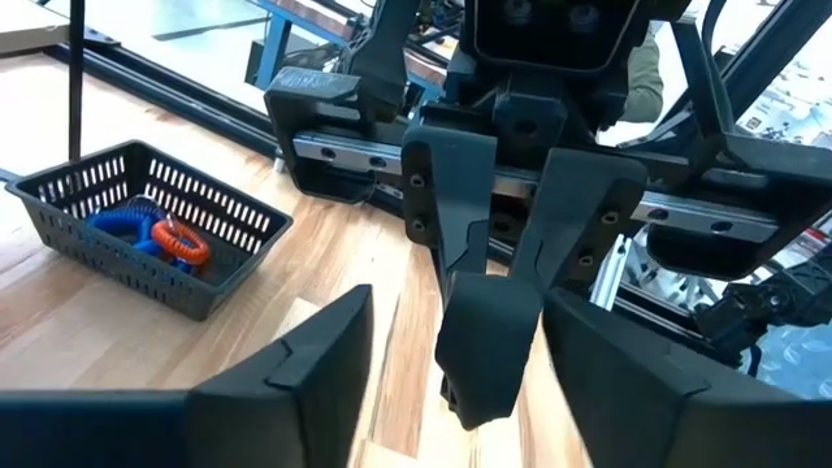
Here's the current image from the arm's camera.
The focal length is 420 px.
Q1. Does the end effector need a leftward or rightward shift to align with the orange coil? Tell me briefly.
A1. That's left.

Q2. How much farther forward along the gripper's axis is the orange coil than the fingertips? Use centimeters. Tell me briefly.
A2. Looks like 21.9 cm.

